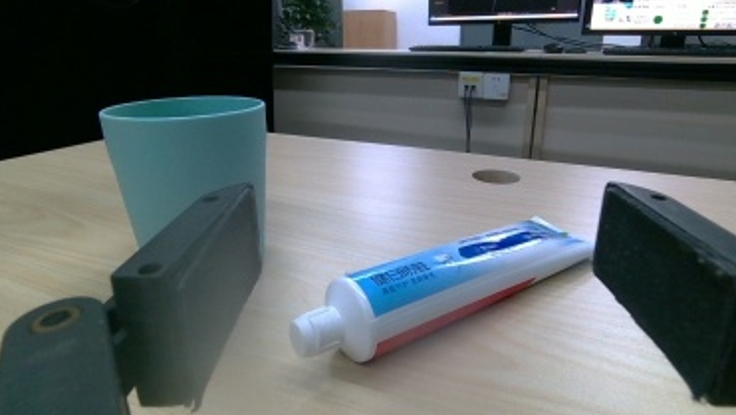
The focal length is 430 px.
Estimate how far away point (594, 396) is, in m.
0.174
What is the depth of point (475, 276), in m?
0.214
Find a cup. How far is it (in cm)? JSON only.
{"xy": [185, 143], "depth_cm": 21.0}
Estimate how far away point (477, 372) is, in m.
0.186
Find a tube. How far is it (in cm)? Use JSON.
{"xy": [395, 300], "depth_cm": 18.4}
